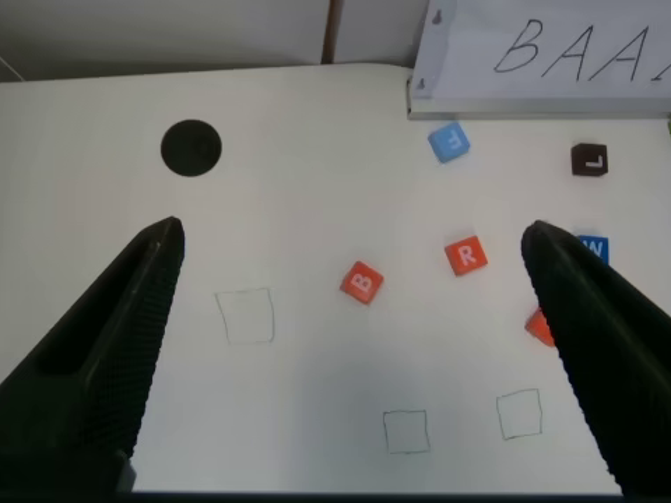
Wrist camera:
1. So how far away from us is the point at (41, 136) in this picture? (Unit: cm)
42.1 centimetres
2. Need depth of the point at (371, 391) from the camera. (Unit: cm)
42.1 centimetres
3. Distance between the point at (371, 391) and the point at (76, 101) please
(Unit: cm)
40.1 centimetres
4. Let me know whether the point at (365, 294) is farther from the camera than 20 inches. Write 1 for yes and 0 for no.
0
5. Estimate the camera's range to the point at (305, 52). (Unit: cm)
44.4 centimetres
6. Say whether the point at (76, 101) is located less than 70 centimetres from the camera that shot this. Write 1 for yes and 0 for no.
1
